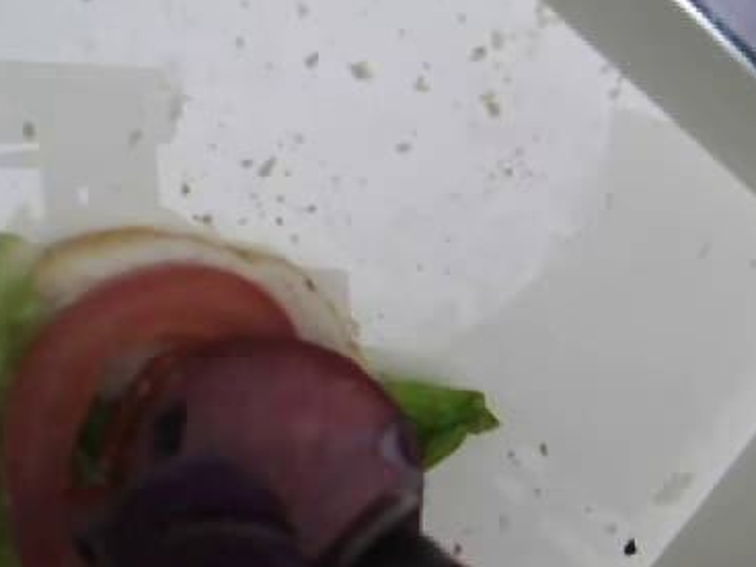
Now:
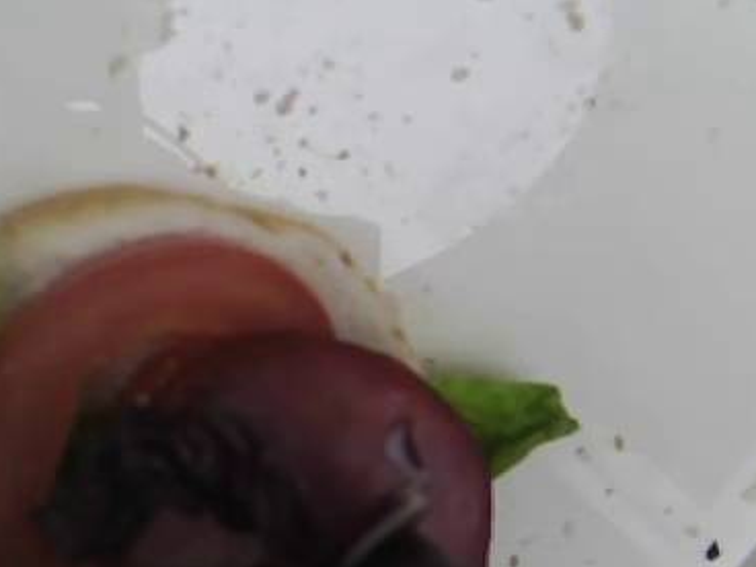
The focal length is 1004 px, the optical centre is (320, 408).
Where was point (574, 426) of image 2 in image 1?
[494, 422]
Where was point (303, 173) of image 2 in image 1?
[279, 222]
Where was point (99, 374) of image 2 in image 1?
[113, 363]
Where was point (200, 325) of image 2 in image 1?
[191, 329]
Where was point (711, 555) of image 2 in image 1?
[629, 551]
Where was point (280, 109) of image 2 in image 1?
[261, 173]
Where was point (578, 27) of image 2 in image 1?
[495, 114]
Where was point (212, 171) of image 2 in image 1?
[207, 219]
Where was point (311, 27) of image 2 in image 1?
[285, 110]
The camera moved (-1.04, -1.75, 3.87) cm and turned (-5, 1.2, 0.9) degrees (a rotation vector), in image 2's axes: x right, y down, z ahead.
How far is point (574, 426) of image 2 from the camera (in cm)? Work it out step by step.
Same point in image 1: (494, 422)
Lens distortion: small
With the camera's turn undone = (494, 422) rotated by (5, -1.2, -0.9) degrees = (472, 332)
Parallax in x = 472 - 574 = -102 px
Pixels from centre = 472 - 320 = 152 px
Depth = (focal length * move right - pixels from centre * move ahead) / parallax = (1004 * (-1.04) - 152 * 3.87) / (-102) = (-1044.16 - 588.24) / (-102) = -1632.4 / (-102) = 16.0 cm
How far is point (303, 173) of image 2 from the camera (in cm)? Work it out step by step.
Same point in image 1: (279, 222)
Lens distortion: small
With the camera's turn undone = (279, 222) rotated by (5, -1.2, -0.9) degrees = (253, 130)
Parallax in x = 253 - 303 = -50 px
Pixels from centre = 253 - 320 = -67 px
Depth = (focal length * move right - pixels from centre * move ahead) / parallax = (1004 * (-1.04) - (-67) * 3.87) / (-50) = (-1044.16 - (-259.29)) / (-50) = -784.87 / (-50) = 15.7 cm
